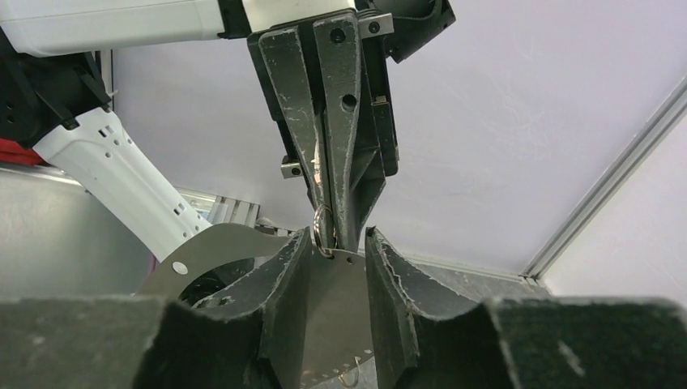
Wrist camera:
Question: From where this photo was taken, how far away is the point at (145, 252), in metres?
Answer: 0.559 m.

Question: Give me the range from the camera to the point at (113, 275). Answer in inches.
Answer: 20.1 in.

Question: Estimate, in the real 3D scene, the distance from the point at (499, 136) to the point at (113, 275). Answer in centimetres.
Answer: 71.7 cm.

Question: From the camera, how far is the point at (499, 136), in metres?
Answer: 0.697 m.

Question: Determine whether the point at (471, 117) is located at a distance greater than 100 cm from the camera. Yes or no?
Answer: No.

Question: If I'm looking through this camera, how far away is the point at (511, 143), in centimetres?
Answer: 70.8 cm.

